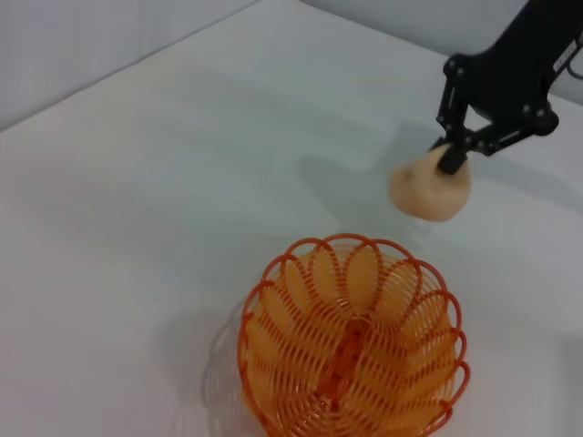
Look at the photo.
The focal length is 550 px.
depth to the spot at column 304, row 207 - 49.1 centimeters.
distance from camera to the spot at column 85, row 58 - 54.0 centimeters.
the spot at column 179, row 93 depth (from camera) - 59.1 centimeters.
the spot at column 86, row 214 depth estimate - 42.3 centimeters.
measured depth of the spot at column 189, row 131 - 54.0 centimeters.
measured depth of the spot at column 121, row 410 - 31.3 centimeters.
Euclidean the spot at column 559, row 362–the spot at column 85, row 58 - 49.2 centimeters.
